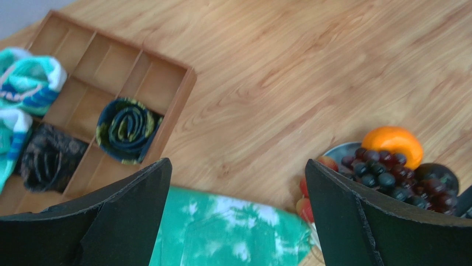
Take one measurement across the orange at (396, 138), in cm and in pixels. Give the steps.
True size ≈ 4.2 cm
Edges: (391, 152), (402, 127)
Apparent size = √((402 − 391)² + (152 − 127)²) = 27 px
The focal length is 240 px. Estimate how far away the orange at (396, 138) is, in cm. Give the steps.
Distance = focal length × true size ÷ apparent size = 240 × 4.2 ÷ 27 = 37.3 cm
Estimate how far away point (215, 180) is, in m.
0.400
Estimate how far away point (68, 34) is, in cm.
43.3
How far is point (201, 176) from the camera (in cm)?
40.1
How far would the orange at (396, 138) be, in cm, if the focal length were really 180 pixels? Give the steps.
Distance = focal length × true size ÷ apparent size = 180 × 4.2 ÷ 27 = 28.0 cm
